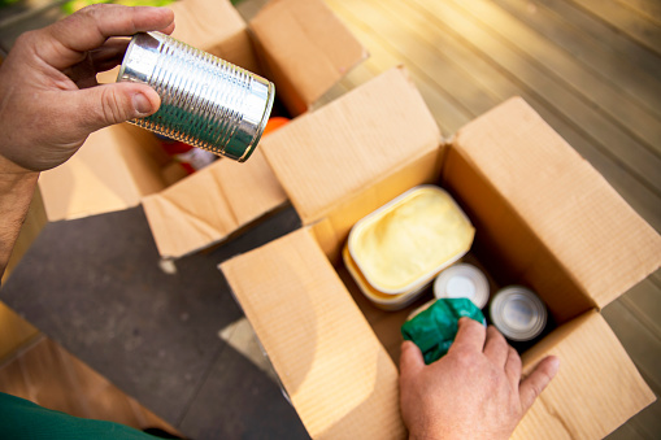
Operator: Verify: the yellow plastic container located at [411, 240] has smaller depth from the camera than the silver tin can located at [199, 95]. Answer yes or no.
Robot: No
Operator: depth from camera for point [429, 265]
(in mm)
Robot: 499 millimeters or so.
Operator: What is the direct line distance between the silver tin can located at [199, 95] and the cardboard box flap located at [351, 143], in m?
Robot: roughly 0.167 meters
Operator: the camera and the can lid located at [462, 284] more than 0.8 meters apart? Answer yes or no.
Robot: No
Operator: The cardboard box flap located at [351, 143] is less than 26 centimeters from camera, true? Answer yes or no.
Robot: No
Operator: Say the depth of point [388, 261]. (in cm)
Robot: 50.4 centimeters or so.
